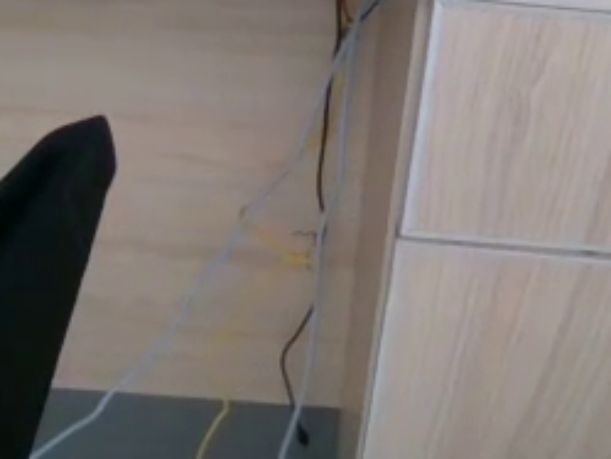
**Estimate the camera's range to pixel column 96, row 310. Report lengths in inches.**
It's 44.3 in away.

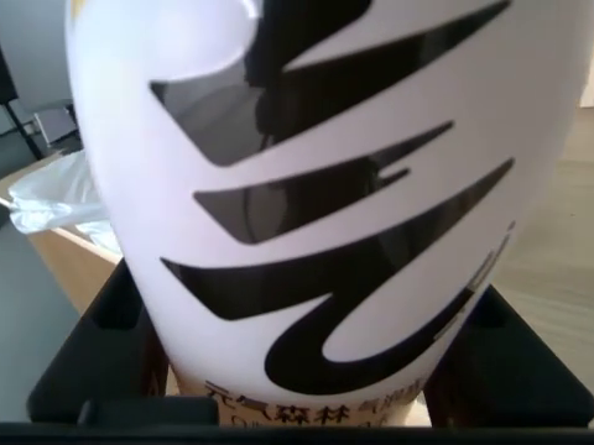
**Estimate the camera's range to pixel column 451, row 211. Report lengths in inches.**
It's 2.2 in away.

